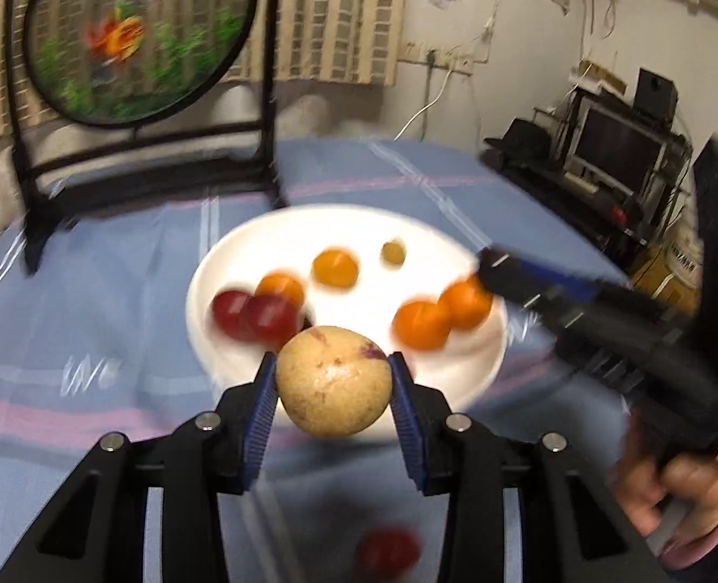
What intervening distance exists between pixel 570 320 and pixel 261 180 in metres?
0.396

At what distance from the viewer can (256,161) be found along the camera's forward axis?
1.280 ft

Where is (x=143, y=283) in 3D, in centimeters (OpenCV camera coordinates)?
(-19.9, -0.5, 25.9)

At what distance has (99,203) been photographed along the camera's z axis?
0.314 m

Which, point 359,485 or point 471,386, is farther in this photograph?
point 471,386

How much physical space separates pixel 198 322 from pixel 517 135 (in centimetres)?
126.9

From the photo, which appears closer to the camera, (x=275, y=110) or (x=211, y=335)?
(x=211, y=335)

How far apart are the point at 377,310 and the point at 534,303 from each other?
0.161 metres

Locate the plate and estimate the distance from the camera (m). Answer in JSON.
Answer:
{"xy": [246, 262], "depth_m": 0.285}

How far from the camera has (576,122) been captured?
1.144 metres

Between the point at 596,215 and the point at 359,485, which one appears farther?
the point at 596,215

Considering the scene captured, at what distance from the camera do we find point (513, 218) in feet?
1.450

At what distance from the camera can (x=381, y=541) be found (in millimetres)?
130

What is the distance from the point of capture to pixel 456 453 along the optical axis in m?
0.068

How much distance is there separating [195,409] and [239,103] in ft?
3.172

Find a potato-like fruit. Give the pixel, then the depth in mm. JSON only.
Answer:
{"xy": [333, 387], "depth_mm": 97}

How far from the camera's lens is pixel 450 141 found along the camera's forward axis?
3.924ft

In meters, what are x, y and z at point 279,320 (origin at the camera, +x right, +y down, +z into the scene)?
(-0.045, 0.017, 0.186)

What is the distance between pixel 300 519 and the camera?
15.0 cm
